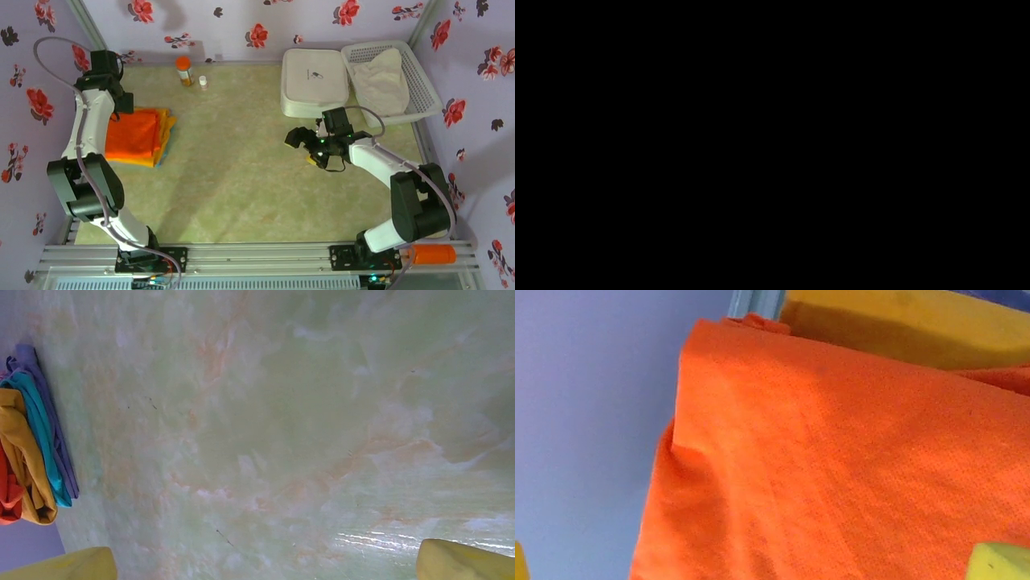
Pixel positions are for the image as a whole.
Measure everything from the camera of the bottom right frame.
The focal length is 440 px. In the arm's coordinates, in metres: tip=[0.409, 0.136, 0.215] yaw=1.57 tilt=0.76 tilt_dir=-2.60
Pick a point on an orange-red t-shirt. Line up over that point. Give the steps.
Orange-red t-shirt: pixel (851, 500)
Spot straight below the gripper: (849, 498)
Error right in the picture ≈ 0.000 m
Error up in the picture ≈ -0.001 m
Picture right, in the arm's axes = (cos(yaw), sin(yaw)) = (cos(1.57), sin(1.57)) = (0.001, 1.000)
Picture up, in the arm's axes = (-sin(yaw), cos(yaw)) = (-1.000, 0.001)
Move = error right × picture right + error up × picture up = 0.000 × (0.001, 1.000) + (-0.001) × (-1.000, 0.001) = (0.001, 0.000) m
Target = tip + move = (0.409, 0.136) + (0.001, 0.000) = (0.410, 0.136) m
Distance to move = √(0.001² + 0.000²) = 0.001 m
Lined up to begin with (within 0.02 m)? 0.001 < 0.02, so yes
